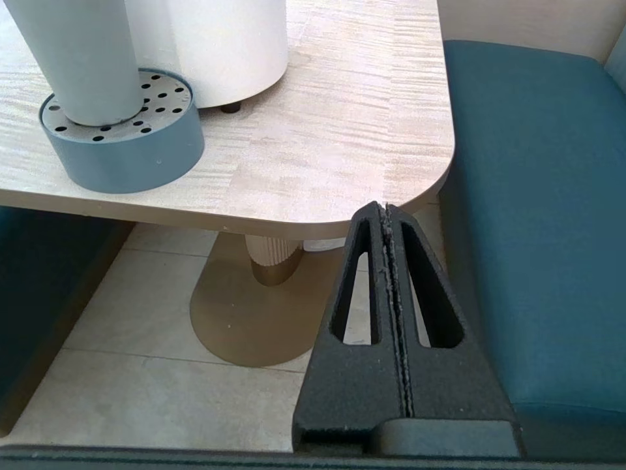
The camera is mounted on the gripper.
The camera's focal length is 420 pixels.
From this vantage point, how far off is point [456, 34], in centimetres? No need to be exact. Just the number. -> 151
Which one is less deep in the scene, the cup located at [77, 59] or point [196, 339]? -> cup located at [77, 59]
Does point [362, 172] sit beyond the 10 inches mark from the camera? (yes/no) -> yes
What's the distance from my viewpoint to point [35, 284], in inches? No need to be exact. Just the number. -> 36
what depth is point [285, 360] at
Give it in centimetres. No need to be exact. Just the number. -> 102
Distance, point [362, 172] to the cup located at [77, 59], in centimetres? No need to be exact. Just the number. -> 23
